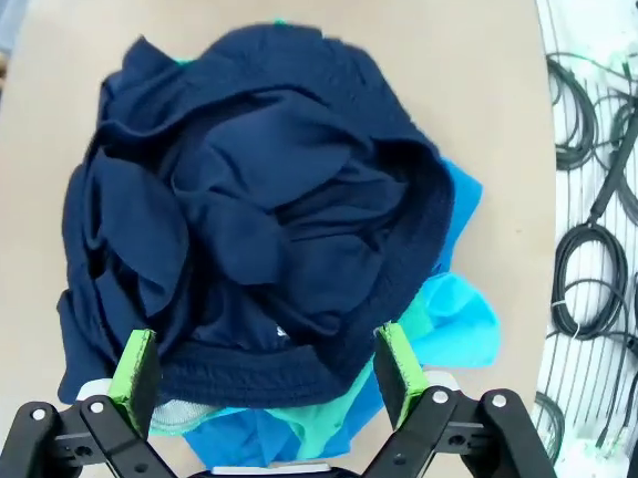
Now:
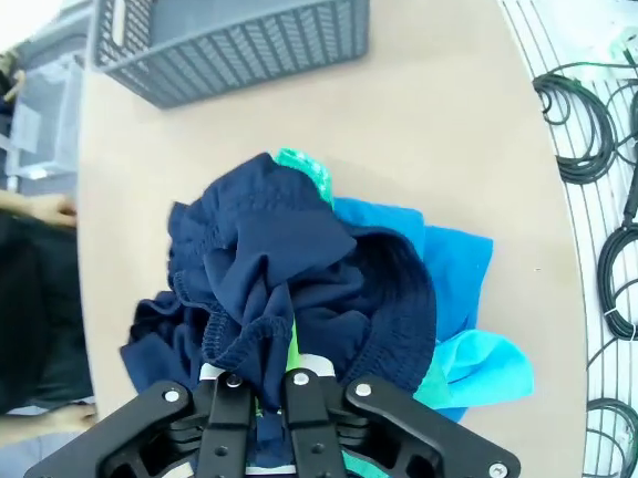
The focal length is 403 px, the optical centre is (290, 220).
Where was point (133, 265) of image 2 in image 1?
[60, 128]
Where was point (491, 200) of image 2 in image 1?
[484, 147]
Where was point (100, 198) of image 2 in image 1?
[41, 48]
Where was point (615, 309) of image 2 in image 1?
[563, 302]
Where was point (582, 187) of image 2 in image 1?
[556, 172]
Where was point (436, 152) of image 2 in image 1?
[439, 80]
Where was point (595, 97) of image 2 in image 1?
[585, 94]
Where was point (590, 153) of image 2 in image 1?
[569, 143]
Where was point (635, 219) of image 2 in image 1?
[599, 220]
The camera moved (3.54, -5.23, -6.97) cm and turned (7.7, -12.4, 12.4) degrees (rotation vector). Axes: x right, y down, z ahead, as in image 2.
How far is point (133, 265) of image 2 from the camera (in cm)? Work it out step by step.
Match in image 1: (60, 128)
Lens distortion: too large to triangulate
Estimated depth ≈ 46.1 cm
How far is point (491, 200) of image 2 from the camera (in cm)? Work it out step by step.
Match in image 1: (484, 147)
Lens distortion: too large to triangulate
Estimated depth ≈ 38.9 cm
